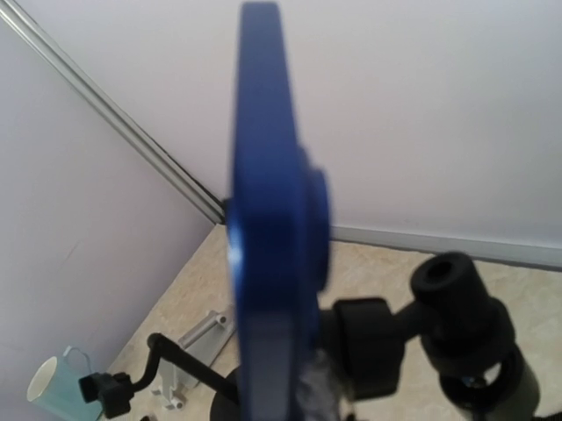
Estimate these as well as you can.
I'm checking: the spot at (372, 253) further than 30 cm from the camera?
Yep

